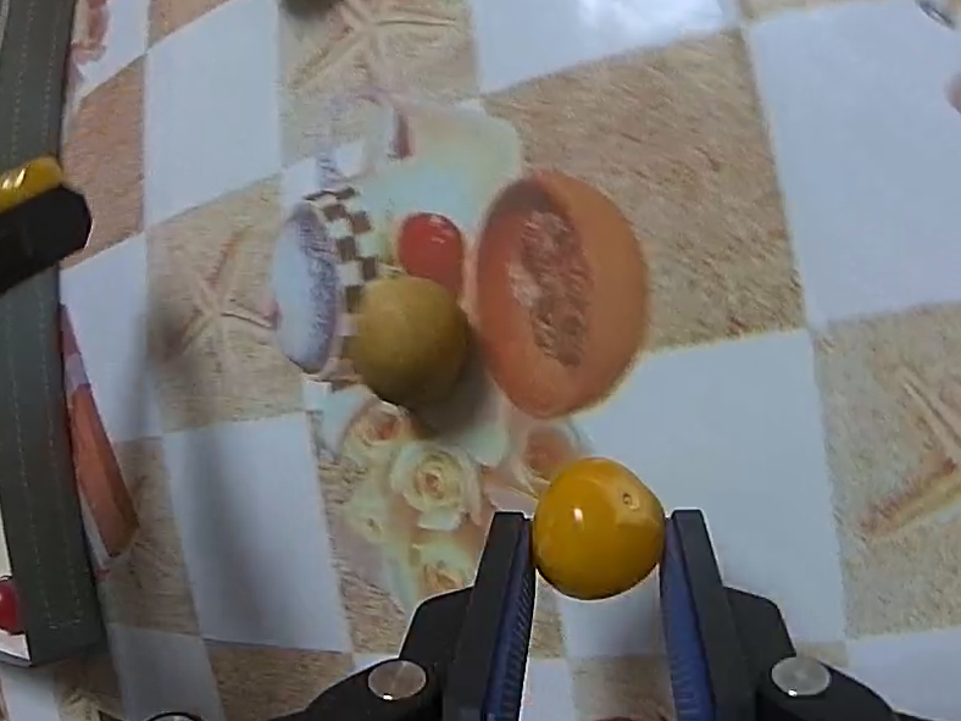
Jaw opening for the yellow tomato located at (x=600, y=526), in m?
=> ~0.021 metres
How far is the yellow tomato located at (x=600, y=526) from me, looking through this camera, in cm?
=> ~10.9 centimetres
